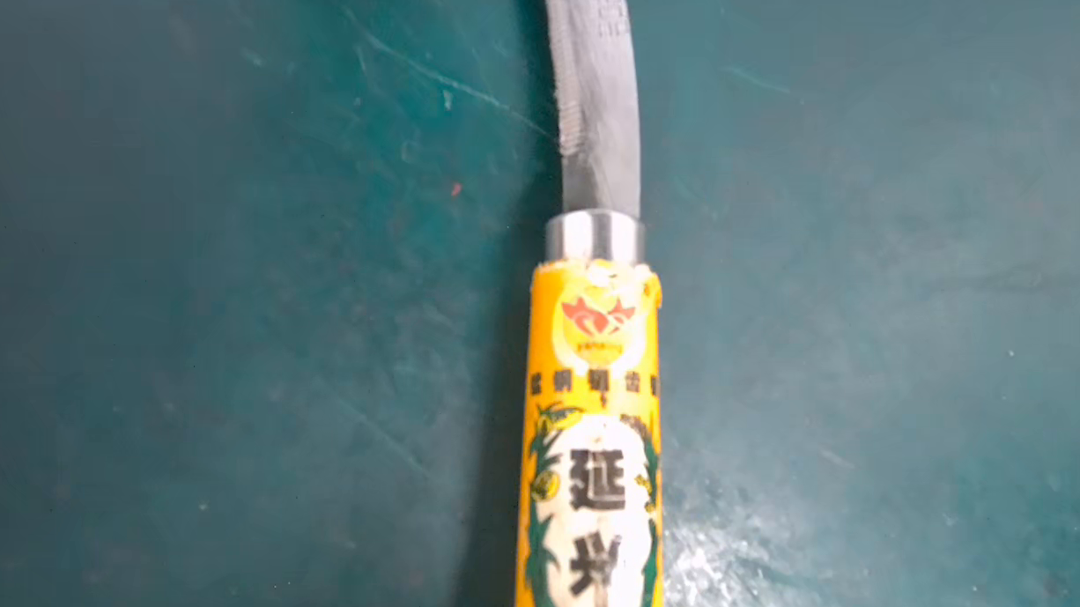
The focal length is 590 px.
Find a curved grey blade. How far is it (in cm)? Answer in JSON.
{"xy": [588, 5], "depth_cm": 9.8}
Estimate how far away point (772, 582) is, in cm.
11.2
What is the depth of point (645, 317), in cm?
8.7
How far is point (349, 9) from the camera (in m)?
0.101
